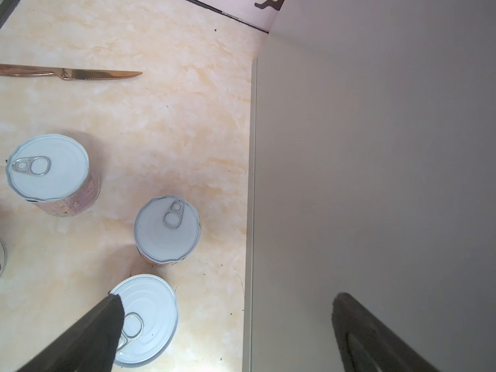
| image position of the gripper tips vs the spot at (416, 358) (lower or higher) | higher |
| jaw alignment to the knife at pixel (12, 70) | left by 0.302 meters and up by 0.079 meters |
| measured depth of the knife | 0.317 meters |
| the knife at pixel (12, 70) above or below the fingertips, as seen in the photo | above |
